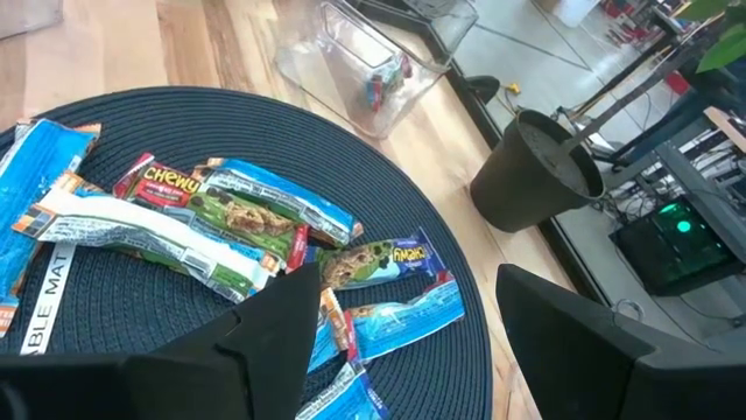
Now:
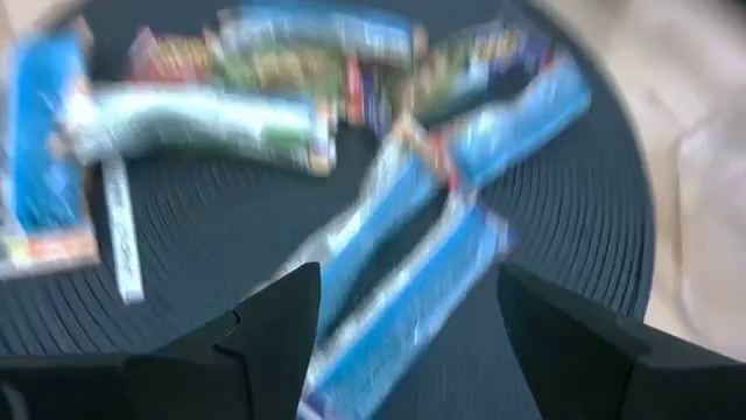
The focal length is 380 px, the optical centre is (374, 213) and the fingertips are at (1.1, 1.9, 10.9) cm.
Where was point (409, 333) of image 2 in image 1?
out of view
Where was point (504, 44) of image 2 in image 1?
[413, 257]
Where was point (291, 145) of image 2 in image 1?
[234, 286]
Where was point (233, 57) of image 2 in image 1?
[213, 195]
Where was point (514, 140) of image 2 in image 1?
[404, 332]
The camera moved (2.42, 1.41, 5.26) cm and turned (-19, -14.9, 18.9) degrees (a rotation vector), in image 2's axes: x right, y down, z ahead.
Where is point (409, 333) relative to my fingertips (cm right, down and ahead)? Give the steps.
In image 1: out of view, so can't triangulate
Estimated depth ≈ 16.5 cm
Right of the camera = (x − centre x) × depth / focal length = (409 − 374) × 16.5 / 380 = 1.5 cm
Down from the camera = (y − centre y) × depth / focal length = (333 − 213) × 16.5 / 380 = 5.2 cm
Offset = (right, down, depth) − fingertips = (1.5, 5.2, 16.5) − (1.1, 1.9, 10.9) = (0.4, 3.3, 5.6) cm
Would closing now pinch that exact spot? no
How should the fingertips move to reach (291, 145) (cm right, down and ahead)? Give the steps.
In image 1: (234, 286)
Lens distortion: small
Without the rotation = (234, 286) rotated by (19, 14.9, -18.9) degrees = (348, 183)
Parallax in x = 348 − 291 = 57 px
Pixels from centre = 348 − 374 = -26 px
Depth = (focal length × move right − pixels from centre × move ahead) / parallax = (380 × 2.42 − (-26) × 5.26) / 57 = (919.6 − (-136.76)) / 57 = 1056.36 / 57 = 18.5 cm
Right of the camera = (x − centre x) × depth / focal length = (291 − 374) × 18.5 / 380 = -4.0 cm
Down from the camera = (y − centre y) × depth / focal length = (145 − 213) × 18.5 / 380 = -3.3 cm
Offset = (right, down, depth) − fingertips = (-4.0, -3.3, 18.5) − (1.1, 1.9, 10.9) = (-5.1, -5.2, 7.6) cm
Would closing now pinch that exact spot? no
